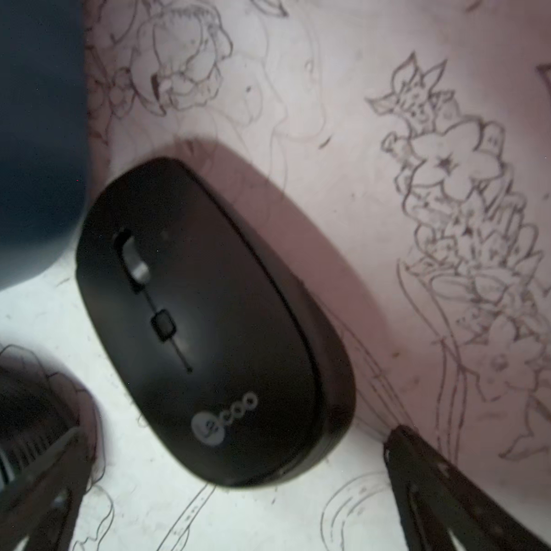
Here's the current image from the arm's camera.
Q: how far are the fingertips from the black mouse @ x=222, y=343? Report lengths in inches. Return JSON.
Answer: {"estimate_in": 1.6}
